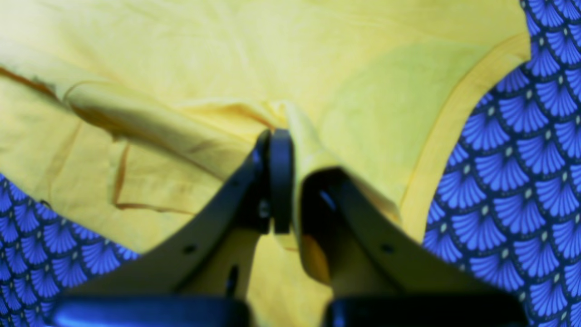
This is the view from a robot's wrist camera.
Query: Give me the direct distance from the spot at pixel 131,22 to the spot at pixel 257,30. [cm] Answer in JSON.
Result: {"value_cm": 10.3}
Query: Give me the direct distance from the spot at pixel 17,74 to the spot at pixel 430,39. [cm] Answer in JSON.
Result: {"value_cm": 31.8}
Query: Give me the direct distance from the spot at pixel 66,114 to the spot at pixel 245,195. [cm] Answer in JSON.
Result: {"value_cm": 20.3}
Query: Can you tell how far the spot at pixel 245,195 is from the camera (cm)? Answer in JSON.
Result: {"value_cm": 8.0}
Query: What depth does the camera see the spot at pixel 430,39 at (cm)? Answer in JSON.
Result: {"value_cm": 16.8}
Query: What's the distance from my viewpoint to the spot at pixel 257,30 (cm)? Answer in JSON.
Result: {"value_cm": 18.3}
Query: Depth estimate for the spot at pixel 131,22, please. [cm] Answer in JSON.
Result: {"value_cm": 19.5}
